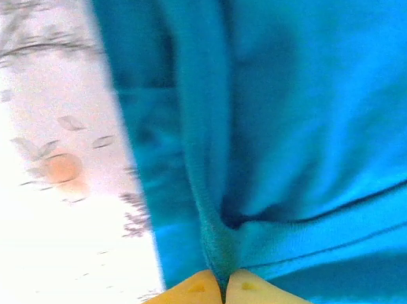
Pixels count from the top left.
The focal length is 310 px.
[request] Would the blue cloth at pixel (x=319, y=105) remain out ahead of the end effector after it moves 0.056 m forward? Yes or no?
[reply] No.
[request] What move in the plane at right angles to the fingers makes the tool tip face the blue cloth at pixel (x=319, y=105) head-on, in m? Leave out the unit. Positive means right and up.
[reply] (0.033, 0.047)
